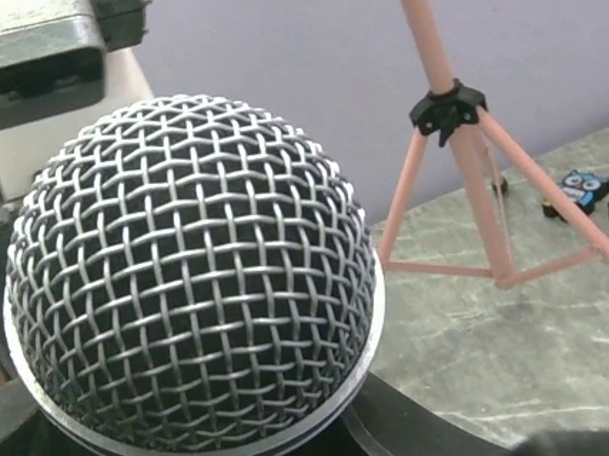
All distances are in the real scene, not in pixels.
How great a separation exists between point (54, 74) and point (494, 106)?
77.2 centimetres

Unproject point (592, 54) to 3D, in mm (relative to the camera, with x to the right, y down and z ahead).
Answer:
(367, -222, 844)

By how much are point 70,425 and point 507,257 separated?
0.619m

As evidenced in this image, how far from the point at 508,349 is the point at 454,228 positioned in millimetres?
216

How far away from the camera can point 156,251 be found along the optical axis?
7.0 cm

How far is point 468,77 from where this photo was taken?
836 mm

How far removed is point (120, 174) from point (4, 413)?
0.037 metres

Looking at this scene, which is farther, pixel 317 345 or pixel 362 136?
pixel 362 136

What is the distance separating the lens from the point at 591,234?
53.5 cm

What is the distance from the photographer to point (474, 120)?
1.745 ft

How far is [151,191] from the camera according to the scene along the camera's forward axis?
0.072 meters

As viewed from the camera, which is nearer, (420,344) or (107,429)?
(107,429)

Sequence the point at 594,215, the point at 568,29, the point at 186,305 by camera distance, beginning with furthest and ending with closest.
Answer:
the point at 568,29
the point at 594,215
the point at 186,305

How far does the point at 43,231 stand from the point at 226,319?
0.085 ft

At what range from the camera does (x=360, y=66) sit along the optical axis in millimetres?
806

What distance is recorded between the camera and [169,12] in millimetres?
733

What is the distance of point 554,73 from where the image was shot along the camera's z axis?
0.851 metres

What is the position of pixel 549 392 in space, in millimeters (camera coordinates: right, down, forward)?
(227, 154, 600)

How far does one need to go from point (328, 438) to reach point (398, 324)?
0.674 meters

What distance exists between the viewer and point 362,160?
34.80 inches

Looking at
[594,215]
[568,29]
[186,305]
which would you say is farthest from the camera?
[568,29]

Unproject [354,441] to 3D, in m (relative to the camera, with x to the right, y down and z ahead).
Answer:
(0.006, 0.025, 0.073)

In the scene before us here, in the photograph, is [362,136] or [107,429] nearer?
[107,429]
